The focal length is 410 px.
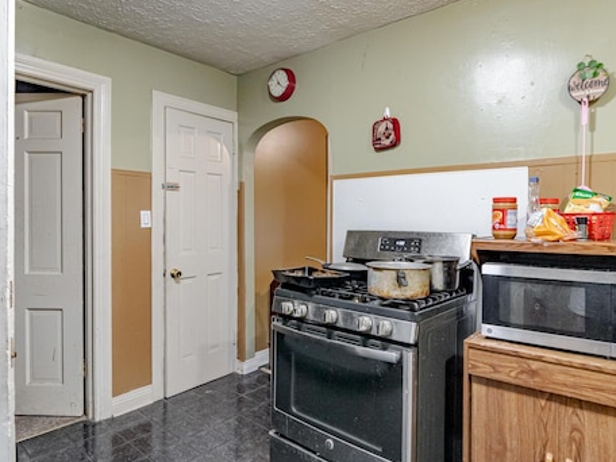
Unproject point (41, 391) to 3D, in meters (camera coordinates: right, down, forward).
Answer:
(-1.68, 1.01, 2.65)

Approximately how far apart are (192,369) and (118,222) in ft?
4.00

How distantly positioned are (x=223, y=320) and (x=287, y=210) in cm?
112

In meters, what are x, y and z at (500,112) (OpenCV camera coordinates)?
(0.95, -0.58, 2.01)

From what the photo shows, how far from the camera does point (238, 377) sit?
3.32 m

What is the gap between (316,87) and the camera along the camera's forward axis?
9.18 ft

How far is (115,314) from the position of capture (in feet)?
8.72

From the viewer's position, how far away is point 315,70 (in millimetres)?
2801

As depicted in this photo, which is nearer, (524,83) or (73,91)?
(524,83)

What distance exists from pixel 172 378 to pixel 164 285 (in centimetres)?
66

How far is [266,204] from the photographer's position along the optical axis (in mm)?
3588

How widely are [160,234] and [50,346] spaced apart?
954 millimetres

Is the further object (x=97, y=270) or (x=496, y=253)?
(x=97, y=270)

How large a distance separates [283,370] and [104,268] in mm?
1352

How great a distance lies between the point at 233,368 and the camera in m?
3.39

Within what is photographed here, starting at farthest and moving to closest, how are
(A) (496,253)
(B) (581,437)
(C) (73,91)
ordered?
(C) (73,91)
(A) (496,253)
(B) (581,437)

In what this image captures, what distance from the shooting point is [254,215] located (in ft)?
11.3

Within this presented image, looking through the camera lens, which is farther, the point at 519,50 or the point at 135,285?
the point at 135,285

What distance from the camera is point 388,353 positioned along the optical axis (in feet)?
5.17

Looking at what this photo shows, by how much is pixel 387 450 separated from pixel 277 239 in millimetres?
2294

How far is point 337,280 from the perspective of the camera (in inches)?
81.2

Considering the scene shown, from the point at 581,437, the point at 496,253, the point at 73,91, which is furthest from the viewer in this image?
the point at 73,91

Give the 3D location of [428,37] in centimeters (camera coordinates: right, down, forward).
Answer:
(67, -108, 225)
